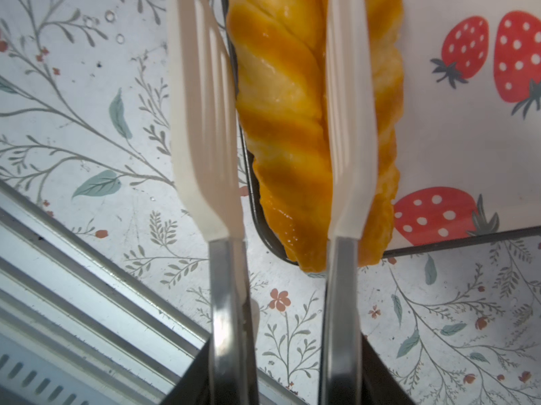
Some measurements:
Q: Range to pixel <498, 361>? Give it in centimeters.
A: 19.8 cm
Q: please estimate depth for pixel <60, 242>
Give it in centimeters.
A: 17.2 cm
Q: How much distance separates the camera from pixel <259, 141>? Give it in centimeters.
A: 11.2 cm
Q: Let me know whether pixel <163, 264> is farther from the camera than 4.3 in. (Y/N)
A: Y
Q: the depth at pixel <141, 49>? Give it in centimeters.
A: 14.4 cm
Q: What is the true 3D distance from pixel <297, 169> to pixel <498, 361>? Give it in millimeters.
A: 265 mm
